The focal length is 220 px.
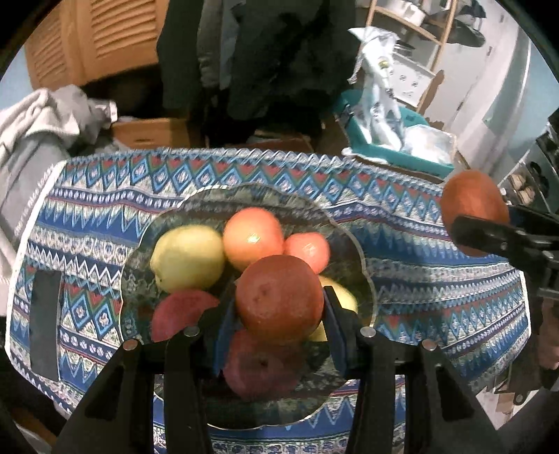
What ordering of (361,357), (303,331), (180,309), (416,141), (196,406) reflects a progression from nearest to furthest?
(196,406) → (361,357) → (303,331) → (180,309) → (416,141)

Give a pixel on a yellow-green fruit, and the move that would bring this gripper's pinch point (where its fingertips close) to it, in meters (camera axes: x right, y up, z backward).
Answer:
(187, 256), offset (-0.081, 0.016, -0.048)

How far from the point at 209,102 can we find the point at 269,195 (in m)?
0.404

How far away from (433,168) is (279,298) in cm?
58.7

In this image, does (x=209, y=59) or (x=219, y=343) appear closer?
(x=219, y=343)

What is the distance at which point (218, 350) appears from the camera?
2.77 inches

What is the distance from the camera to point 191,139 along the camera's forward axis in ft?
2.081

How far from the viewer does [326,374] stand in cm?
18.5

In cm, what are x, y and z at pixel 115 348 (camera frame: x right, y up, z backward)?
(-18.5, -12.8, -16.4)

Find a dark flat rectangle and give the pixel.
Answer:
[45,321]

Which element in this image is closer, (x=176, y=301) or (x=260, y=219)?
(x=176, y=301)

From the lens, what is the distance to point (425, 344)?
62mm

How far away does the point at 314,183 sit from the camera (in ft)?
0.968

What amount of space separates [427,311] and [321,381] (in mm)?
169

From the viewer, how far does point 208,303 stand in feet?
0.544

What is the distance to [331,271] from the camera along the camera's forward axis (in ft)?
0.700

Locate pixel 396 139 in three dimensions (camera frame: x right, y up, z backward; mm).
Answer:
(312, 255, -464)

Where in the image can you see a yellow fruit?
(340, 297)

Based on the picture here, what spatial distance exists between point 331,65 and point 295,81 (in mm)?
104

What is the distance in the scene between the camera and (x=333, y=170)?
1.003ft
